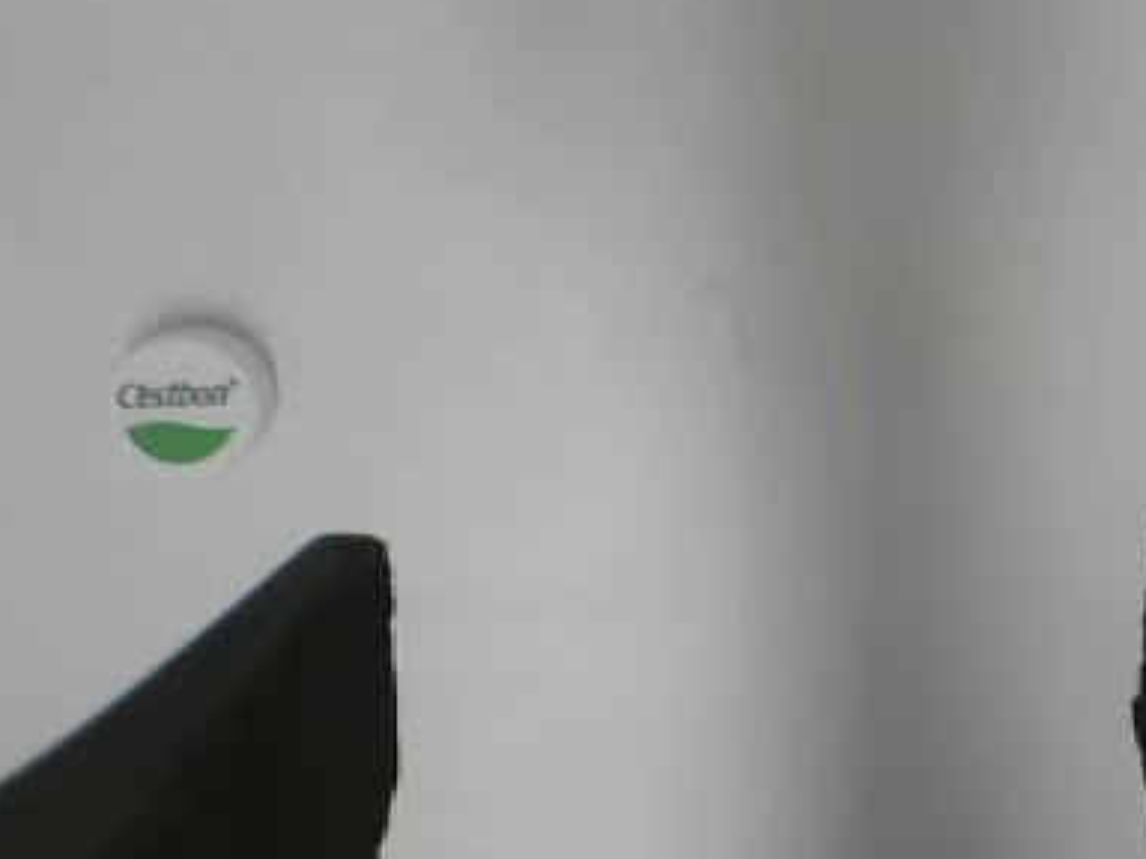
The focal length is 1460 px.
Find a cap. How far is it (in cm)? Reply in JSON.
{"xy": [195, 395], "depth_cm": 29.8}
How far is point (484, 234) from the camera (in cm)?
29.6
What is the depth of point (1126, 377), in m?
0.309
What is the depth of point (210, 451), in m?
0.301
